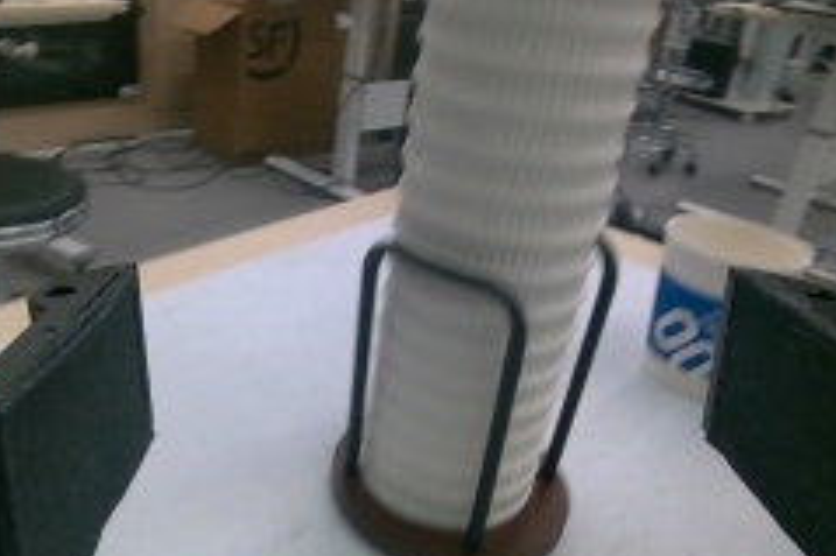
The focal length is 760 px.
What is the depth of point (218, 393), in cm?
39.9
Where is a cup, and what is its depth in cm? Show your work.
Pixel: (711, 243)
Opposite edges: (645, 361), (754, 224)
Span in pixels = √((754 - 645)² + (361 - 224)²) = 175 px
Actual span ≈ 10.4 cm
Distance from the camera = focal length · actual span / span in pixels = 760 · 10.4 / 175 = 45.2 cm
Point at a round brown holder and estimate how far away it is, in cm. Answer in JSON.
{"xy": [477, 554], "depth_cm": 30.3}
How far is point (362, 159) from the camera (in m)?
2.583
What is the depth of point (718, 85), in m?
4.119
